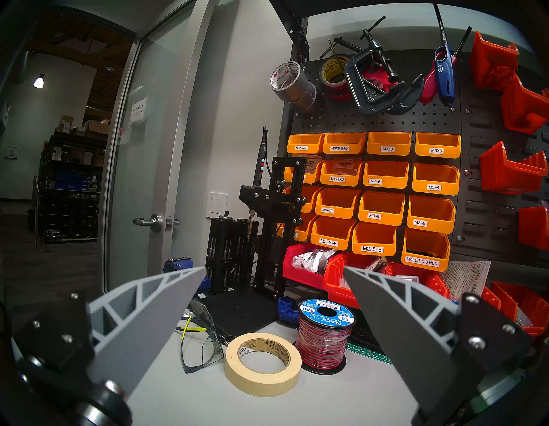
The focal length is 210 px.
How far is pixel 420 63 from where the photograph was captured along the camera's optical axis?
0.449m

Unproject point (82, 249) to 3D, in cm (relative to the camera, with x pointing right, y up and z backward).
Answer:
(-272.6, -50.7, -252.4)

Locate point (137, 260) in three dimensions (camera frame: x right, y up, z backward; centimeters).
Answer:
(-81.5, -28.0, -115.9)

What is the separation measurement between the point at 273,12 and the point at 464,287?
1232mm

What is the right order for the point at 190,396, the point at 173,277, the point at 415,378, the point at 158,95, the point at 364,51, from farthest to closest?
1. the point at 158,95
2. the point at 364,51
3. the point at 190,396
4. the point at 173,277
5. the point at 415,378

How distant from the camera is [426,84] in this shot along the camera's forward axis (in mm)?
357

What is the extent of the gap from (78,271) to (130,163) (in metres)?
1.677

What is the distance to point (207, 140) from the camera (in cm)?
98.5

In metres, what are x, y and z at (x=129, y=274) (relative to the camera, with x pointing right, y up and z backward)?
(-0.928, -0.386, -1.228)

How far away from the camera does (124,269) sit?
1.272 metres

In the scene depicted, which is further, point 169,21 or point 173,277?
point 169,21

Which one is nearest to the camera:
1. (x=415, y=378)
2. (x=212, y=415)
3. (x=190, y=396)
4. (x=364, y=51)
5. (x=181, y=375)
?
(x=415, y=378)

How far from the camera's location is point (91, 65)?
3.186 meters

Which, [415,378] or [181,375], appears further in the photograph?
[181,375]

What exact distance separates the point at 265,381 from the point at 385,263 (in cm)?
31.0

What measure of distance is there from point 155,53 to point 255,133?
1087mm

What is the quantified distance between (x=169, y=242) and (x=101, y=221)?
3.087 ft

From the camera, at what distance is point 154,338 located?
70mm

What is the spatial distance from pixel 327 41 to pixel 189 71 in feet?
2.033

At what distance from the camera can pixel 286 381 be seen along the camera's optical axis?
0.251m

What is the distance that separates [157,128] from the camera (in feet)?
3.499

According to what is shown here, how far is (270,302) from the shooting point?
0.498m

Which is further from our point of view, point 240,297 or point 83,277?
point 83,277
